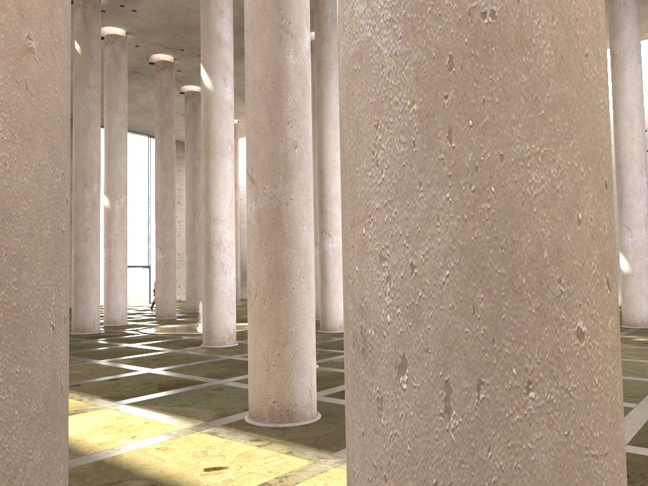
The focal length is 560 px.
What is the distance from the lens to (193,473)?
4754 millimetres

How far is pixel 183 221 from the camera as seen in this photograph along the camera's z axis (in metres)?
36.8

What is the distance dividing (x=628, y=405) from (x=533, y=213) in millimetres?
6676

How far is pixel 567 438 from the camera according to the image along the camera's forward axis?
52.5 inches

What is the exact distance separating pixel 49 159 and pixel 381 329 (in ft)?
4.99

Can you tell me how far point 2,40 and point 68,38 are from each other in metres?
0.39

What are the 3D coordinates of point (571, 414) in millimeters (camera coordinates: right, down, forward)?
(590, 409, 1341)

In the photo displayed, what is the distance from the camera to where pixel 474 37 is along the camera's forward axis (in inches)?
54.2

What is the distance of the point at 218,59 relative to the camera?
1346 centimetres

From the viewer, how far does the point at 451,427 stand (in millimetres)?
1349

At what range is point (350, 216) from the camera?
1.62 m

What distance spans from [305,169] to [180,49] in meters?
17.6

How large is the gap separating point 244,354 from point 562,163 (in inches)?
434

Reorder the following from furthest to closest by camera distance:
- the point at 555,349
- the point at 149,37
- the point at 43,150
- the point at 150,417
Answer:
the point at 149,37 > the point at 150,417 > the point at 43,150 > the point at 555,349

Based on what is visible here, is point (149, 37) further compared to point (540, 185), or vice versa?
point (149, 37)

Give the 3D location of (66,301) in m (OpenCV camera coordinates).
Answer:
(-1.06, 0.24, 2.31)

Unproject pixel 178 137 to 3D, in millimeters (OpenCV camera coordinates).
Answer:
(-9242, -6745, 35712)

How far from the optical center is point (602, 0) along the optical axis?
154 centimetres

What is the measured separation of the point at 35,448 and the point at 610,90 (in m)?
26.7

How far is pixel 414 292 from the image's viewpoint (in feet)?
4.62

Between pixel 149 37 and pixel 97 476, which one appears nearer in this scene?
pixel 97 476

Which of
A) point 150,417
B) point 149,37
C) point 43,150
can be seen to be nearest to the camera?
point 43,150

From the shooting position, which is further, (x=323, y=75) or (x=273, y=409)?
(x=323, y=75)
